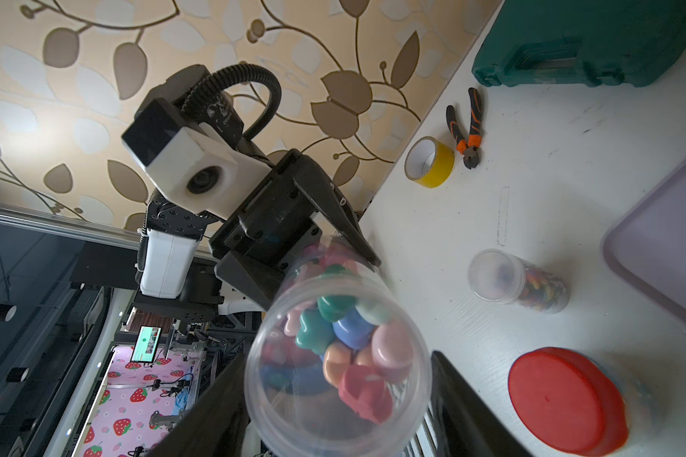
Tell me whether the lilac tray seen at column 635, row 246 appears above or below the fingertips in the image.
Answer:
above
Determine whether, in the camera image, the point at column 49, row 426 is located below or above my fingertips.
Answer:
below
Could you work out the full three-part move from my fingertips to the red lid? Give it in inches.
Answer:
right 7.1, then down 4.5, then forward 2.3
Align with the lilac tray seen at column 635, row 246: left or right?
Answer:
right
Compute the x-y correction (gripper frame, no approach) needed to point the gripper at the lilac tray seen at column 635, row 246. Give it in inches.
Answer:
right 12.5, then down 2.1
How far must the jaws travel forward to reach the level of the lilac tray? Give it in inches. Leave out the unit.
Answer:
6.7
